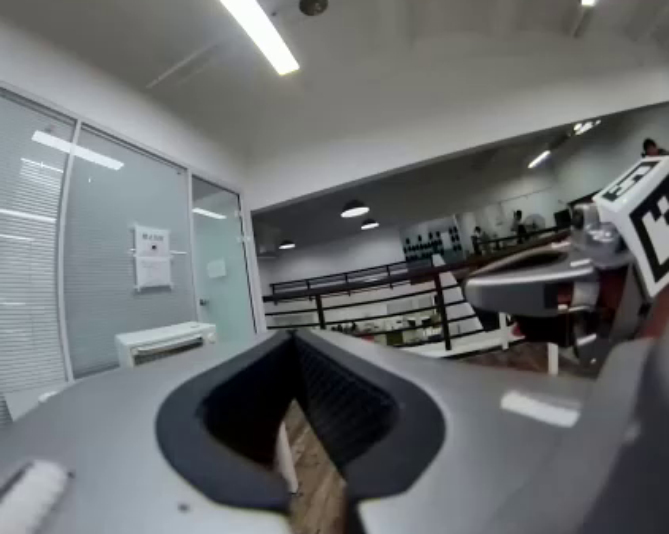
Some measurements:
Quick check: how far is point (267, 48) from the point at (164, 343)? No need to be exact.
192 centimetres.

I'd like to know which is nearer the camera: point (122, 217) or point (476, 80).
Point (122, 217).

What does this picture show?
A tilted view past a grey and black gripper into an indoor space with glass partitions on the left, black railings, hanging lamps and a few people in the background.

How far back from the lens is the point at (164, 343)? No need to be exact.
81 centimetres.

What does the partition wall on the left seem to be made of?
Glass panels in light frames

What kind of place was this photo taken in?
It was taken indoors, in what looks like an office or workshop with white walls and a railed area.

